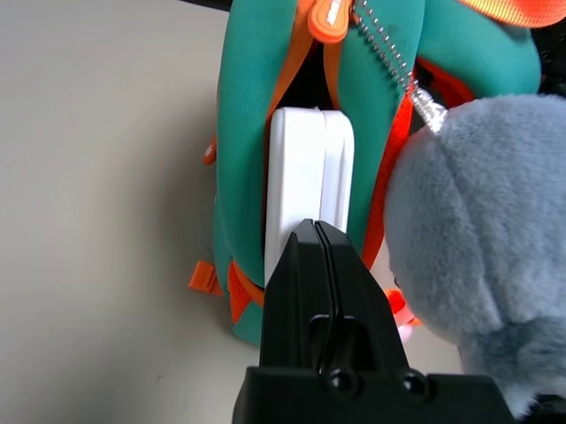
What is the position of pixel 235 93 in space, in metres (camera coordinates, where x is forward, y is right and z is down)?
(0.142, -0.019, -0.049)

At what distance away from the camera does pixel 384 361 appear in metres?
0.074

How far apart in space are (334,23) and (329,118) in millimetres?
34

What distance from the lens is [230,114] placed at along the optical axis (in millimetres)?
144

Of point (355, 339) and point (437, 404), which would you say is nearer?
point (437, 404)

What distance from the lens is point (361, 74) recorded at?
0.138 meters

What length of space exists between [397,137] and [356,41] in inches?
1.65

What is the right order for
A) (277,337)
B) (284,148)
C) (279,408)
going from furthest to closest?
(284,148)
(277,337)
(279,408)

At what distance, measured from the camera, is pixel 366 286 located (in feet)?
0.304

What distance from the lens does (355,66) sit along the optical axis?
0.451 feet

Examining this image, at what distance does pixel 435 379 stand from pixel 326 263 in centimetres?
4.4

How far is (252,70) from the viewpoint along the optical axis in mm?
140

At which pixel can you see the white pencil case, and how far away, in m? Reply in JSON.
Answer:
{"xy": [310, 168], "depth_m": 0.134}

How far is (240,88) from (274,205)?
0.164 feet

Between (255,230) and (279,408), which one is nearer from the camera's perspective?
(279,408)

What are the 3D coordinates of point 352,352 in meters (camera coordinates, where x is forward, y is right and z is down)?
(0.085, 0.017, 0.034)

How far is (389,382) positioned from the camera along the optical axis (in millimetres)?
61

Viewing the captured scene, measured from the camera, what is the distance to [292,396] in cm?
5.6
